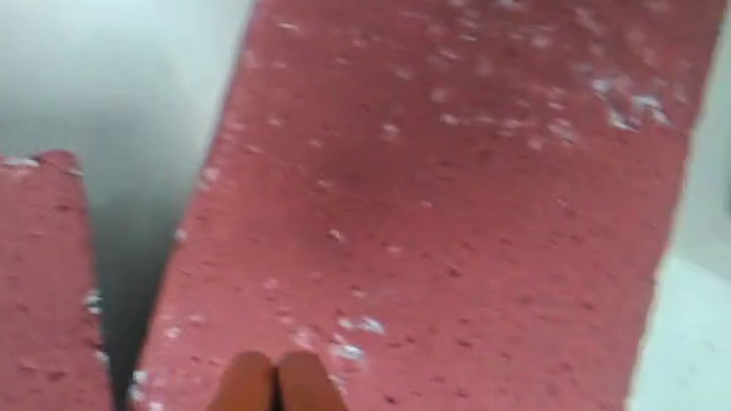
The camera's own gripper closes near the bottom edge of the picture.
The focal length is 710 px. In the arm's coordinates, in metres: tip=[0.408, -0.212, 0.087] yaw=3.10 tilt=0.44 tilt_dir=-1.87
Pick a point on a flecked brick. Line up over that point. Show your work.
Flecked brick: pixel (434, 202)
Going straight down, the gripper lands at: (251, 372)
Offset right in the picture: about 0.042 m
Offset up in the picture: about 0.040 m
Picture right, in the arm's axes = (cos(yaw), sin(yaw)) = (cos(3.10), sin(3.10)) = (-0.999, 0.042)
Picture up, in the arm's axes = (-sin(yaw), cos(yaw)) = (-0.042, -0.999)
Move = offset right * picture right + offset up * picture up = 0.042 * (-0.999, 0.042) + 0.040 * (-0.042, -0.999) = (-0.044, -0.038) m
New position = tip + move = (0.408, -0.212) + (-0.044, -0.038) = (0.364, -0.250) m
Distance to move = sqrt((-0.044)^2 + (-0.038)^2) = 0.058 m
Lined up to begin with (within 0.02 m)? 0.058 >= 0.02, so no
